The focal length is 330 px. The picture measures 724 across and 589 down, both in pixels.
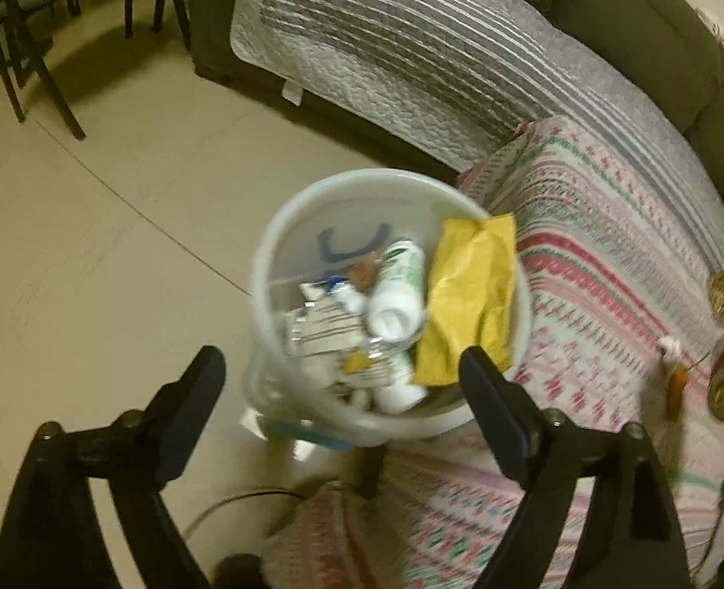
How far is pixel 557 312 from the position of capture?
207 mm

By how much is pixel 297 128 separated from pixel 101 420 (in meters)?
0.672

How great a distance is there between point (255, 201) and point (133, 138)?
35.3cm

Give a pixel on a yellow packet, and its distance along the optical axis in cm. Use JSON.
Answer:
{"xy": [466, 302], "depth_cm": 20.6}

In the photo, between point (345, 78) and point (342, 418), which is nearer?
point (342, 418)

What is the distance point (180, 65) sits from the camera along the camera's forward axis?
63.3cm

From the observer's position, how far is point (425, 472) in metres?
0.212

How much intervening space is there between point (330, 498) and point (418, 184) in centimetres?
33.0

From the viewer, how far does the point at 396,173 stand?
232mm

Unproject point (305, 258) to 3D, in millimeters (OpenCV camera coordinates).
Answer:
(-47, -30, 269)

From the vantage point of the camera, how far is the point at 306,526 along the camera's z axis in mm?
270

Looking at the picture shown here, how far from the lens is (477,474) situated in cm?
16.9

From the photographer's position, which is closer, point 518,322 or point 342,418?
point 342,418

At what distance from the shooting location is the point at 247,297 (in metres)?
0.480

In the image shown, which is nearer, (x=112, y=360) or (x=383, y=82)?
(x=112, y=360)

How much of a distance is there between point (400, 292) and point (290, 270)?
88 mm

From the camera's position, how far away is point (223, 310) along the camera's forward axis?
1.518 ft

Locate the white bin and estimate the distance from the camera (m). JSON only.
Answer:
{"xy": [270, 271], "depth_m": 0.190}

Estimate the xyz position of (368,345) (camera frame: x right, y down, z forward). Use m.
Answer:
(0.005, 0.033, 0.211)

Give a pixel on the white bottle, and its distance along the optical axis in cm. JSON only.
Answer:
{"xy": [398, 292], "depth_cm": 20.9}
